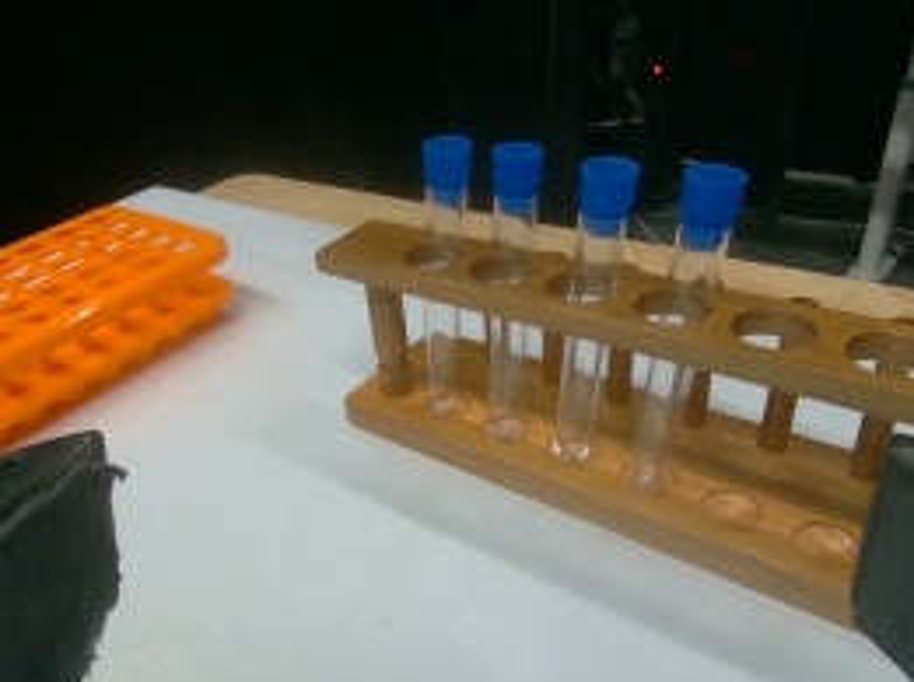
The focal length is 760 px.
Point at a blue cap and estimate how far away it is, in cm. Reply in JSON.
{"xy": [446, 148], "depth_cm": 25.6}
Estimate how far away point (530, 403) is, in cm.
31.8
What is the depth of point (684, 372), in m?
0.243
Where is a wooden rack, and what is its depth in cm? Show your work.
Location: (758, 515)
Opposite edges: (674, 554), (727, 290)
Apparent size = sqrt((727 - 674)^2 + (554 - 290)^2) = 269 px
True size ≈ 9.0 cm
Distance from the camera = focal length * true size / apparent size = 760 * 9.0 / 269 = 25.4 cm
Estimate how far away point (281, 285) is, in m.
0.474
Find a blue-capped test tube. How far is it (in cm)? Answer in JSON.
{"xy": [611, 173], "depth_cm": 21.8}
